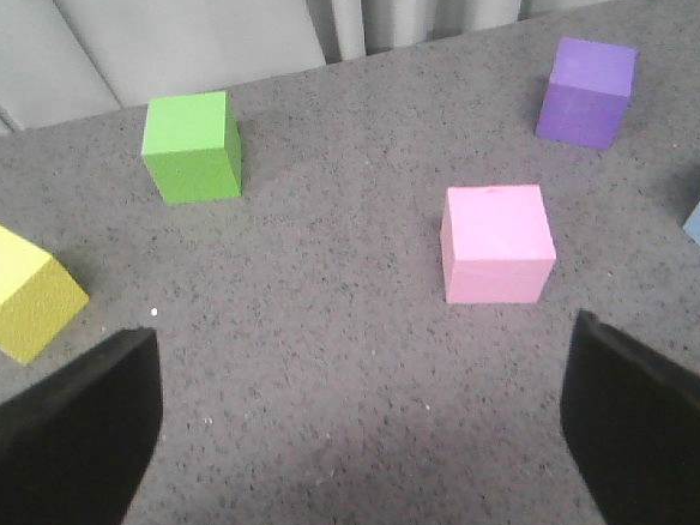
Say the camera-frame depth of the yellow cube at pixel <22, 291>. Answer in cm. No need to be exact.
About 37 centimetres
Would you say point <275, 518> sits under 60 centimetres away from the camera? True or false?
True
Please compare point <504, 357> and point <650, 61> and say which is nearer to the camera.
Point <504, 357>
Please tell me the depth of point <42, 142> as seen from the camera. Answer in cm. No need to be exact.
About 52 centimetres
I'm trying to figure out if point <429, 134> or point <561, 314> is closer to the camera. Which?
Point <561, 314>
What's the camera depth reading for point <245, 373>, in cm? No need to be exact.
About 39 centimetres
